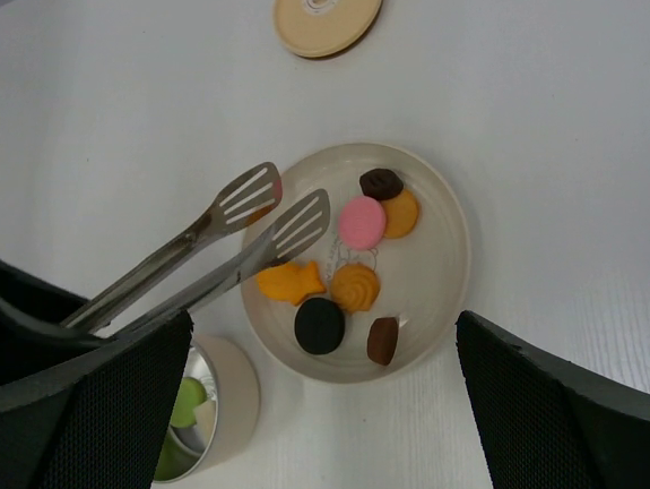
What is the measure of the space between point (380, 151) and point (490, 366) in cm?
27.3

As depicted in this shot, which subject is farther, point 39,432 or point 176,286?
point 176,286

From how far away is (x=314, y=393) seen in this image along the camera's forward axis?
0.367m

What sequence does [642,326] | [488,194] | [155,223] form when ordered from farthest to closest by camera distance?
[155,223], [488,194], [642,326]

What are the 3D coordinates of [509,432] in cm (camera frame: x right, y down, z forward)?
(4.5, 4.6, 10.5)

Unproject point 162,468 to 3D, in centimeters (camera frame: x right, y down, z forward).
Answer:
(-13.6, 18.7, 36.4)

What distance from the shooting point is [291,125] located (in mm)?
433

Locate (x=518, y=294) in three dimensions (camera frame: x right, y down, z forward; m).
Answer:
(0.140, 0.036, 0.317)

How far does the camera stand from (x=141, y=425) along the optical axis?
0.362 ft

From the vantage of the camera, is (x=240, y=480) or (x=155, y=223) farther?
(x=155, y=223)

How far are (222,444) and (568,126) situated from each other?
35.6 cm

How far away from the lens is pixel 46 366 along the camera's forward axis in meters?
0.196

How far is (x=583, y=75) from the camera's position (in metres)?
0.329

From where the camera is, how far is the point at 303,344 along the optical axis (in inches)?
14.20

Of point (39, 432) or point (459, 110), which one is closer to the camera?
point (39, 432)

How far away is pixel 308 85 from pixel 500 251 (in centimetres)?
24.2

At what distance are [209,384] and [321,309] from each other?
5.35 inches

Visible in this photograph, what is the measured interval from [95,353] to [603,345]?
30.6 centimetres

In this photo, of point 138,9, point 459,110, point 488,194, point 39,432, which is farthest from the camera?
point 138,9

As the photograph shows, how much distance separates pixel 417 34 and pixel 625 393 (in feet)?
1.251

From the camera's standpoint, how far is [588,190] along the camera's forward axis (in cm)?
31.2

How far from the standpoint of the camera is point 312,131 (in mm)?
421

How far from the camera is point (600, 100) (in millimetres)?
321
